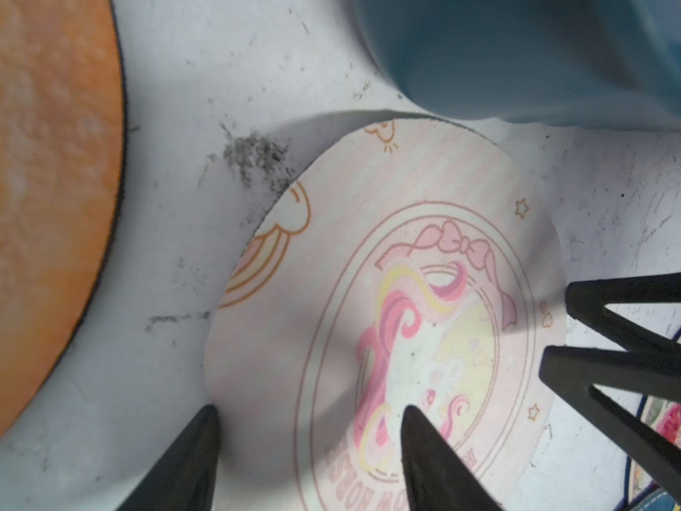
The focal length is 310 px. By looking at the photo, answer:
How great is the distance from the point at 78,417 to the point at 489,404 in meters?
0.159

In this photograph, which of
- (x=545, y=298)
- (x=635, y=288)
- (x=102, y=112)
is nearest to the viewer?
(x=102, y=112)

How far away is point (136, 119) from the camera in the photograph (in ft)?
0.250

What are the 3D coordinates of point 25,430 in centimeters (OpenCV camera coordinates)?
(-7.9, 4.1, 7.3)

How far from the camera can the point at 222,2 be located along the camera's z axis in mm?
82

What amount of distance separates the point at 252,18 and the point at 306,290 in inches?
3.07

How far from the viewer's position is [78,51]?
0.064 metres

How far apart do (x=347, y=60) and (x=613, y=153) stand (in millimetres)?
160

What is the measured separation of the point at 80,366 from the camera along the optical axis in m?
0.077

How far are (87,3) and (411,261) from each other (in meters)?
0.116

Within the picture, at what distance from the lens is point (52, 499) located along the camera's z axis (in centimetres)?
7.8

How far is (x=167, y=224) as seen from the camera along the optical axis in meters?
0.083

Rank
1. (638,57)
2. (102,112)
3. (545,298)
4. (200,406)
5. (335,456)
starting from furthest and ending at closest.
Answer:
(545,298) > (335,456) > (200,406) > (102,112) > (638,57)

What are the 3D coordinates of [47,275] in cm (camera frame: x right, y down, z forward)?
(-6.7, 0.4, 6.6)

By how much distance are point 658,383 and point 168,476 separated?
0.145m

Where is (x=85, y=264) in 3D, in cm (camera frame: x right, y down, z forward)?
(-6.0, 0.2, 6.9)

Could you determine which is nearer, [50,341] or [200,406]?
[50,341]

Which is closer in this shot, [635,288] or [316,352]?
[316,352]

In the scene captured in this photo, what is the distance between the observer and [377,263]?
116mm

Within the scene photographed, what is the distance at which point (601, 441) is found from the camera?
0.204 m

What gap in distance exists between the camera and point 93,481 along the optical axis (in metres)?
0.082

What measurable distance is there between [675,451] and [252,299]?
5.70 inches

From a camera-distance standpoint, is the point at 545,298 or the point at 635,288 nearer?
the point at 635,288
